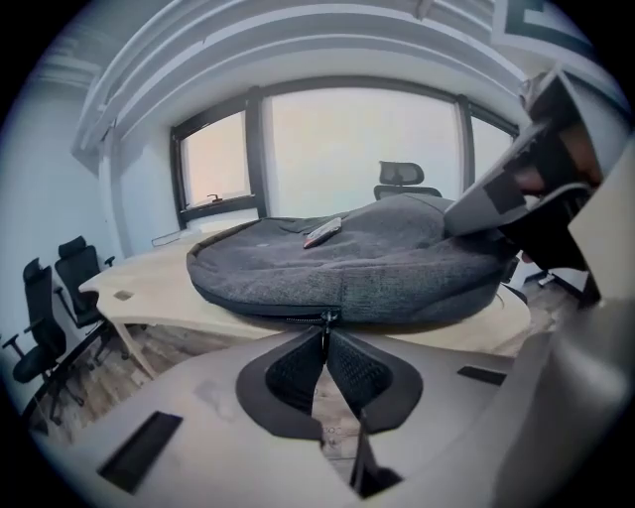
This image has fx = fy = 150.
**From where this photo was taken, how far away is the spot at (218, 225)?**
roughly 115.5 centimeters

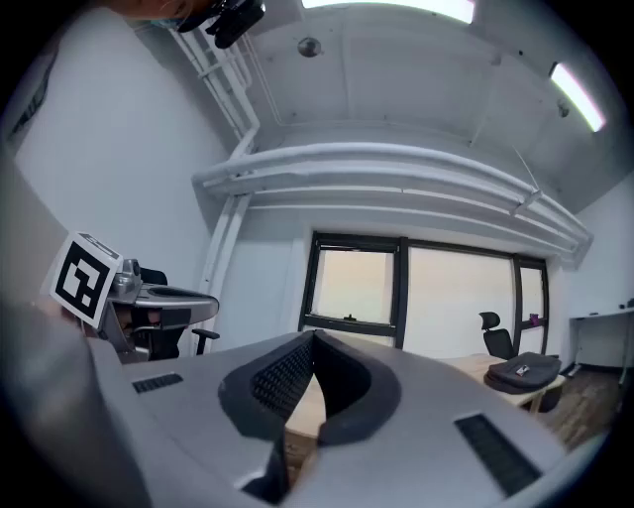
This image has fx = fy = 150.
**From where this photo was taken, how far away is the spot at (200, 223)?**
roughly 125.9 centimeters

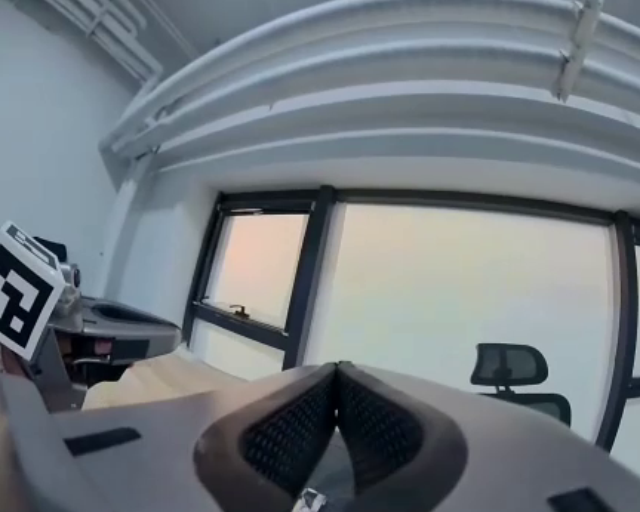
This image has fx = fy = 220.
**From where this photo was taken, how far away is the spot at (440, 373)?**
roughly 85.2 centimeters

